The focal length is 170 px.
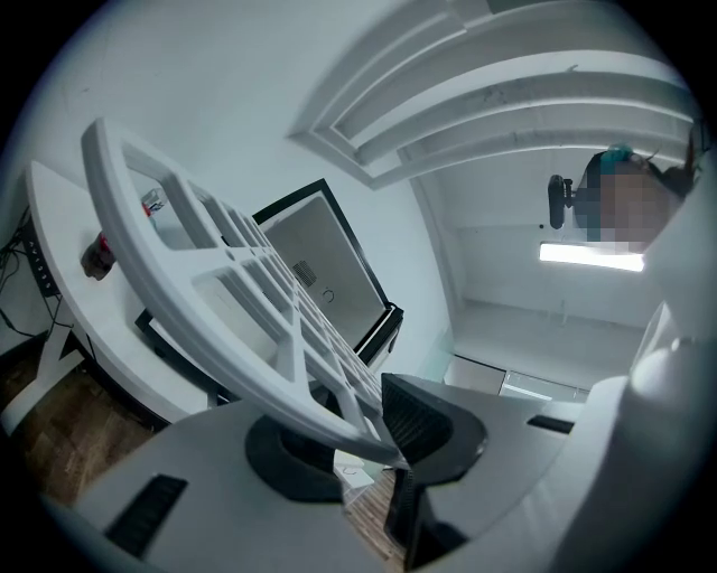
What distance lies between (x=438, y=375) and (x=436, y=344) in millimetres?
668

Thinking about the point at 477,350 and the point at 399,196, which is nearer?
the point at 399,196

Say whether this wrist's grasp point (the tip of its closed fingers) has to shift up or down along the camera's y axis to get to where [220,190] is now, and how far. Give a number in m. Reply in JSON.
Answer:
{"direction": "up", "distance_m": 0.469}

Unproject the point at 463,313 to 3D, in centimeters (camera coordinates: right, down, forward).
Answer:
(184.1, 45.4, 273.0)

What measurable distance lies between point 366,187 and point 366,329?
1032 mm

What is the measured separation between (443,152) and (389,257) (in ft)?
2.613

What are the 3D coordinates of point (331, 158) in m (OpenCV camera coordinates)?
(-0.179, -0.801, 0.874)

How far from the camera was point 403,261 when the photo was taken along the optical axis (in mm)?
1426

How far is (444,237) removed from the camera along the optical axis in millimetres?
1992

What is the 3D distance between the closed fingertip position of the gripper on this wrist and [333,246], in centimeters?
38.4

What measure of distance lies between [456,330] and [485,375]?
93.1 centimetres

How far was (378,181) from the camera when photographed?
3.485 feet

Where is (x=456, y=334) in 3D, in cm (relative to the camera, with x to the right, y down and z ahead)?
(162.7, 77.1, 257.9)

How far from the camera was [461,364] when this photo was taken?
2.515 m

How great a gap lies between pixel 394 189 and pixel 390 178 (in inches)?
12.89

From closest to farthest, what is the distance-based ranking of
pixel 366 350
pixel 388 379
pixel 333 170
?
pixel 388 379, pixel 366 350, pixel 333 170

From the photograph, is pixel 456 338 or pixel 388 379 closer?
pixel 388 379

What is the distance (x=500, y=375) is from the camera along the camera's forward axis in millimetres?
2065

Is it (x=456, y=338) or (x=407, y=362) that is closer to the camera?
(x=407, y=362)

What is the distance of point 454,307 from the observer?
95.04 inches

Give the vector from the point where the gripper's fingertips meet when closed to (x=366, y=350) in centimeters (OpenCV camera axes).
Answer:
(1.0, 11.7, 33.4)

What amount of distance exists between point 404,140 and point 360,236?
639 millimetres

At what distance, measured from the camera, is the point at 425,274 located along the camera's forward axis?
170.2 cm

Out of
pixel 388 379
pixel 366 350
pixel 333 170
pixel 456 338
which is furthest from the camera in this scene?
pixel 456 338

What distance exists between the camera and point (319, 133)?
802 millimetres

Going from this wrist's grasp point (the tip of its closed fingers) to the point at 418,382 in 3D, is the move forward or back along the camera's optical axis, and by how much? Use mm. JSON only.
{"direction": "back", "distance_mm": 29}

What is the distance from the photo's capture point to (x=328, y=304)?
2.031ft
